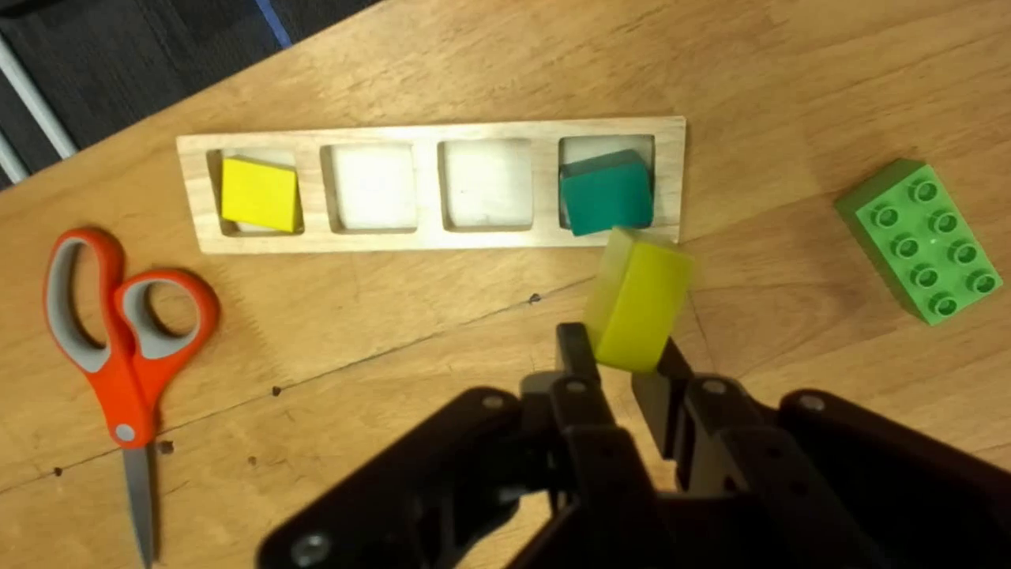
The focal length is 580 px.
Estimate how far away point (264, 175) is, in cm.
25.2
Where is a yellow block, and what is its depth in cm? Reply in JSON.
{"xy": [644, 305], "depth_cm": 14.9}
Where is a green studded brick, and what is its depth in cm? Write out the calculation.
Pixel: (923, 241)
Opposite edges: (874, 174), (964, 308)
Size in the image = √((964 - 874)² + (308 - 174)²) = 161 px
Real size ≈ 6.7 cm
Distance = focal length × real size / size in the image = 580 × 6.7 / 161 = 24.1 cm
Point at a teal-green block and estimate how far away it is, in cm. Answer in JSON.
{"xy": [606, 194], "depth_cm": 21.9}
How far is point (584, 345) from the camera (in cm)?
15.2
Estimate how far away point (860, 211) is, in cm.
23.1
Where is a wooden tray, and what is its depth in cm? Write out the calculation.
Pixel: (427, 190)
Opposite edges: (431, 125), (435, 250)
Size in the image = √((435 - 431)² + (250 - 125)²) = 125 px
Real size ≈ 5.3 cm
Distance = focal length × real size / size in the image = 580 × 5.3 / 125 = 24.6 cm
